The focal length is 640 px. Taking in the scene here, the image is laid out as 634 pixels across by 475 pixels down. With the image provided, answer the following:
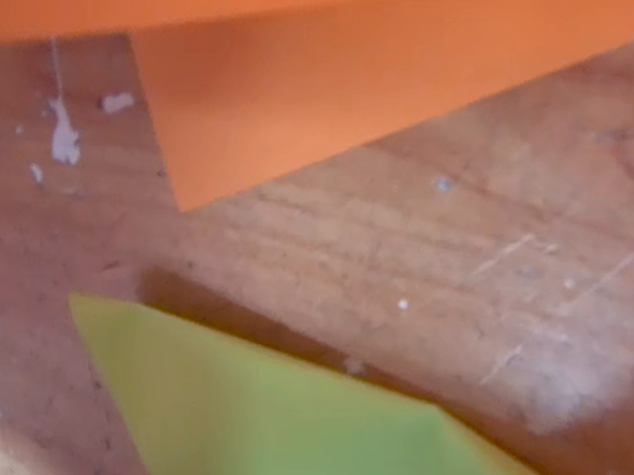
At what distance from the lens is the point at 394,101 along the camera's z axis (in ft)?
0.310

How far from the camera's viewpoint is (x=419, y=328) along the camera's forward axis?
9.9 cm

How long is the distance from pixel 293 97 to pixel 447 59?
0.030m

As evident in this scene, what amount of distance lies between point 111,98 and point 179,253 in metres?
0.032

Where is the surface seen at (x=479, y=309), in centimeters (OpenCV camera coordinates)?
(2.4, 1.0, 9.1)

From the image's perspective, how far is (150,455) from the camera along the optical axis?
152 millimetres

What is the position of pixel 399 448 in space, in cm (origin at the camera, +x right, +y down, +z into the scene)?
(1.4, 3.1, 10.2)

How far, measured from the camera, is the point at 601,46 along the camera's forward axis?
0.235 feet

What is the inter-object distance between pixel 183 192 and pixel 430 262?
5.6 centimetres

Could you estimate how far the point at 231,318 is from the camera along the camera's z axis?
129mm

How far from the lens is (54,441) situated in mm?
185

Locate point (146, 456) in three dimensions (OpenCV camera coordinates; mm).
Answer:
(-34, 43, 154)

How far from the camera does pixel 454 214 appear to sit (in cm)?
9.1

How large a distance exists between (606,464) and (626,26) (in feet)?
0.176

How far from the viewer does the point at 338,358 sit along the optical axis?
11.2 cm

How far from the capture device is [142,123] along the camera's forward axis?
5.38 inches
